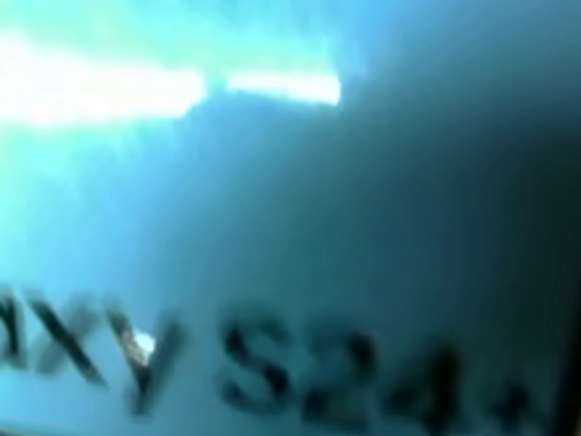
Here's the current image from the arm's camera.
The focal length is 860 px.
<question>The point at (62,244) is how far from the camera?</question>
<answer>0.060 metres, roughly.</answer>
<question>The point at (136,426) is how far from the camera?</question>
<answer>0.064 metres, roughly.</answer>
<question>The point at (188,289) is how far from the camera?</question>
<answer>0.060 metres, roughly.</answer>
<question>The point at (320,170) is how far from the camera?</question>
<answer>0.057 metres, roughly.</answer>
<question>The point at (122,328) is how far from the camera?</question>
<answer>0.061 metres, roughly.</answer>
<question>The point at (503,122) is how far from the camera?</question>
<answer>0.055 metres, roughly.</answer>
<question>Could you estimate how far the point at (526,334) is from the camera?</question>
<answer>About 0.058 metres from the camera.</answer>
<question>How much is the distance from the point at (503,122) to the point at (320,170)?</question>
<answer>roughly 0.011 metres</answer>
